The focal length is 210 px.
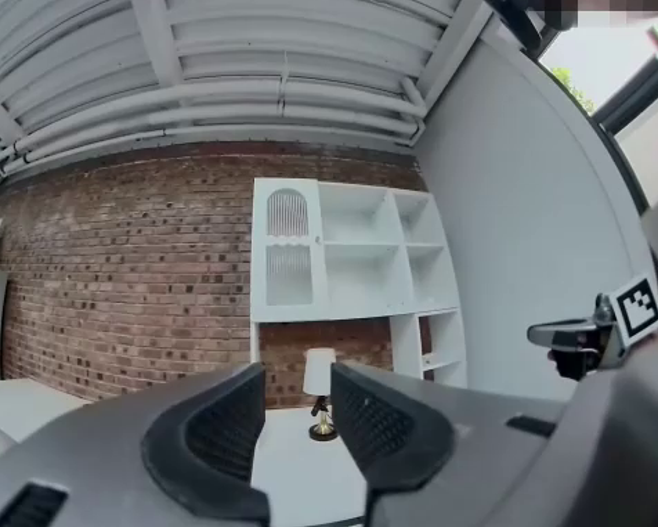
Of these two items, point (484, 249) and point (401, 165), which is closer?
point (484, 249)

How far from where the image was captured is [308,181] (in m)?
0.962

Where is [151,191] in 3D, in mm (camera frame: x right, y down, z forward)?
(-1170, -488, 1056)

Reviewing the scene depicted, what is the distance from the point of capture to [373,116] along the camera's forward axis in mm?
1301

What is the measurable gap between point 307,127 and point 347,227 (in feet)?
2.642

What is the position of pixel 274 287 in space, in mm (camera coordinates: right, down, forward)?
(-208, 92, 782)

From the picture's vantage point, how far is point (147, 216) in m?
1.006

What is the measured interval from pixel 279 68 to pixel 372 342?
192.2cm

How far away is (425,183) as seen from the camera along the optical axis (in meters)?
1.659

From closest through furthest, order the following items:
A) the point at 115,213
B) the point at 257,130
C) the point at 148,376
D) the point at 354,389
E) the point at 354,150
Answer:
1. the point at 354,389
2. the point at 148,376
3. the point at 115,213
4. the point at 257,130
5. the point at 354,150

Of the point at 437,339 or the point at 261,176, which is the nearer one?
the point at 437,339

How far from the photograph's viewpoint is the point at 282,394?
3.113 feet

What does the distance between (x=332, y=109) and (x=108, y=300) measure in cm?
186.2

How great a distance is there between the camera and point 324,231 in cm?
118.3

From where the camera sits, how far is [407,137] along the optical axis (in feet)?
5.086

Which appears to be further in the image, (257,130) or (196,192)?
(257,130)

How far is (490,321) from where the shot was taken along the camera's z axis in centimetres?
109.5

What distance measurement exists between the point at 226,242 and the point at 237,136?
890 mm

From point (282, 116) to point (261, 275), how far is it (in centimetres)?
109.7

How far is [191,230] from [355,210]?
99.6 centimetres

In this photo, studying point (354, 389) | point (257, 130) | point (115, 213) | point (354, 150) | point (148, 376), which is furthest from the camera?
point (354, 150)

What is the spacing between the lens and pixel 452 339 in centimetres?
101.8

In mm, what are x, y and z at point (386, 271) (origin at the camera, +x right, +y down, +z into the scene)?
(310, 45, 1128)
